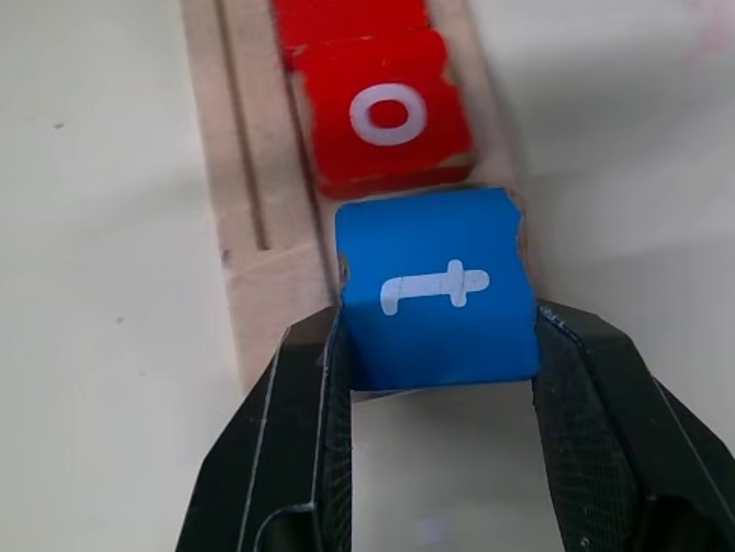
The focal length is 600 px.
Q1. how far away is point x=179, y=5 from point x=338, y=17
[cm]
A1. 3.8

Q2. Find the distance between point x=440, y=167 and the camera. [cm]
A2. 11.5

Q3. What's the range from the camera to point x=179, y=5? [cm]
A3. 13.4

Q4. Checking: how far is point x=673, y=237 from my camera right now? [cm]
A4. 13.3

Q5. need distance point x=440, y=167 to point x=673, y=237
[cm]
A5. 6.0

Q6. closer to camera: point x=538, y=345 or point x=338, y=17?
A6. point x=538, y=345

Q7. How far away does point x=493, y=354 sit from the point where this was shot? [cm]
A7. 8.9

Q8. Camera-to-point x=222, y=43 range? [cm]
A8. 13.2

